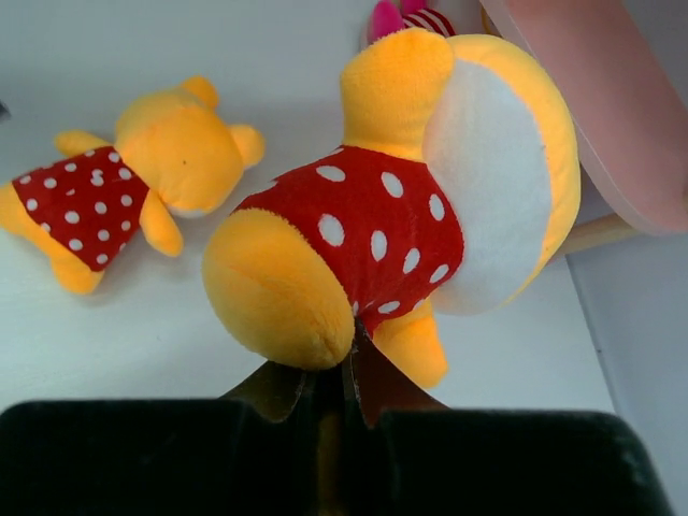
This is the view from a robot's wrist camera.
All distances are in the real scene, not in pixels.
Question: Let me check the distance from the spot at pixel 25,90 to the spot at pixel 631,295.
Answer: 0.715 m

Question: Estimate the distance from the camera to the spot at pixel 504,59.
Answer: 0.140 m

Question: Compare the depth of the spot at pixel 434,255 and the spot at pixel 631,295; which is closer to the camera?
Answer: the spot at pixel 434,255

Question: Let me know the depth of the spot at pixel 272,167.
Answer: 0.441 m

